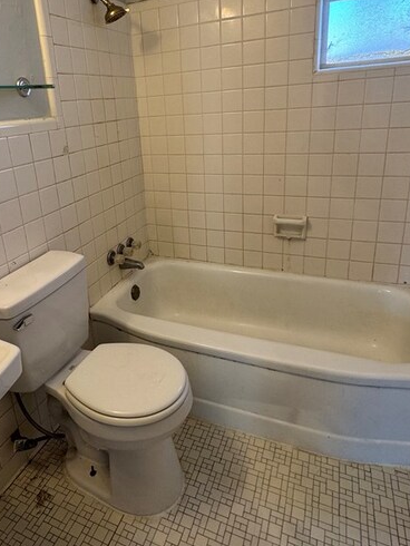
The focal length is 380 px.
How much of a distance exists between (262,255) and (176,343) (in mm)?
778

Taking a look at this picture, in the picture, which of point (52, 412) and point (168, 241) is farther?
point (168, 241)

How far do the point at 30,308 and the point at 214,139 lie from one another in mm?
1308

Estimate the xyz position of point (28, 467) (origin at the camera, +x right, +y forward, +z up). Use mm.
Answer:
(-717, 1539, -761)

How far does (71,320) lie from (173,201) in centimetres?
107

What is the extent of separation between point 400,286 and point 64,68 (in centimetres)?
184

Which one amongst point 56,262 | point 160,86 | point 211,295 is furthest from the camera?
point 211,295

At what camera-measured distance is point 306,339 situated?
83.7 inches

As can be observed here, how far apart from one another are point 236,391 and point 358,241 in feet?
3.11

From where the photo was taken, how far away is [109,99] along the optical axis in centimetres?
171

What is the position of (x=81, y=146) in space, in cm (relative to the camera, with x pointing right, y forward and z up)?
(-55, 155, 57)

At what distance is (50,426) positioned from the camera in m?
1.61

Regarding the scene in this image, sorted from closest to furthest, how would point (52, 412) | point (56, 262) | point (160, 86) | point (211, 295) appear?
point (56, 262)
point (52, 412)
point (160, 86)
point (211, 295)

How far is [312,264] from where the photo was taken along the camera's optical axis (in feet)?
6.88

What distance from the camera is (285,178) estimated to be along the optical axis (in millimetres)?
1948

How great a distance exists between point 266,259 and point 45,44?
4.96 ft

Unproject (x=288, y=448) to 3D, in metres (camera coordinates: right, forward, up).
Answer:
(0.31, 1.68, -0.68)

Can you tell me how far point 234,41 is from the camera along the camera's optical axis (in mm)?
1728

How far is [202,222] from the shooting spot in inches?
86.2

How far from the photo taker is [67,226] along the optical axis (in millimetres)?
1536

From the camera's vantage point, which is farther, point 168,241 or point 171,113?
point 168,241

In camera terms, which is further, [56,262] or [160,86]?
[160,86]

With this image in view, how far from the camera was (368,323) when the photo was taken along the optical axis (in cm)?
206
